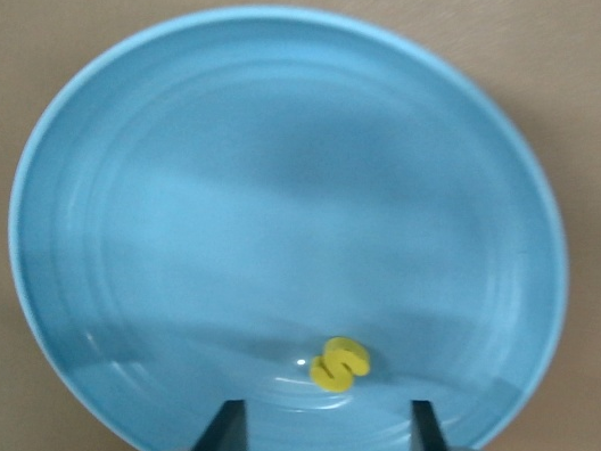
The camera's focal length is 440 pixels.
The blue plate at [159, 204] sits 102mm from the gripper's fingertips.
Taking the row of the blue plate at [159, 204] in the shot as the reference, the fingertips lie below it.
